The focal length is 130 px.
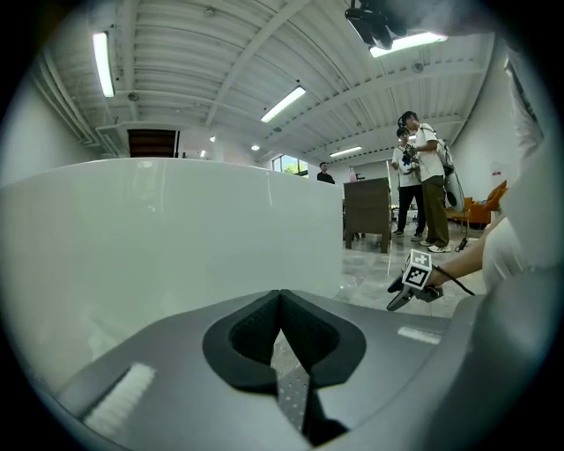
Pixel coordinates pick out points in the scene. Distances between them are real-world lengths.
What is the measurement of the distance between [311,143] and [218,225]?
4.769 metres

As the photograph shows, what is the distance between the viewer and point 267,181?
0.341 m

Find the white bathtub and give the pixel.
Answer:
(133, 247)

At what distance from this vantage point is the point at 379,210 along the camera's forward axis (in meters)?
1.185

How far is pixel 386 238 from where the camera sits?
1162 mm

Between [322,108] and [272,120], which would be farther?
[272,120]

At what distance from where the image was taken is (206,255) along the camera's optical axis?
0.858 feet

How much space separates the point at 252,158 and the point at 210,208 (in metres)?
4.876

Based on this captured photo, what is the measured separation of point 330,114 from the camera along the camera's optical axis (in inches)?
101.28

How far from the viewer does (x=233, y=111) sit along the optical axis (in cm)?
232.7

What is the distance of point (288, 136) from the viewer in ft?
11.646

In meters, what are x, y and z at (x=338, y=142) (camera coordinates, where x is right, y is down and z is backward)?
(1.950, -2.833, -3.917)

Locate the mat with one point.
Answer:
(292, 387)

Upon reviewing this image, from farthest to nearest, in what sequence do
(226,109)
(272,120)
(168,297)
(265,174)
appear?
(272,120), (226,109), (265,174), (168,297)

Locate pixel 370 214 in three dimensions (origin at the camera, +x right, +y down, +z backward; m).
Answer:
(0.929, -0.108, -1.239)

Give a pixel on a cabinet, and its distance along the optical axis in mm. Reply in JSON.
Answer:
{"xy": [366, 208], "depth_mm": 1259}

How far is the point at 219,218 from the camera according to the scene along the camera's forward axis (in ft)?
0.900

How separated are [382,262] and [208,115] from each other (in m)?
3.836

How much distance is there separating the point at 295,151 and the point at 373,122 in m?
2.633

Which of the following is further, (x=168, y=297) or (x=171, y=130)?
(x=171, y=130)
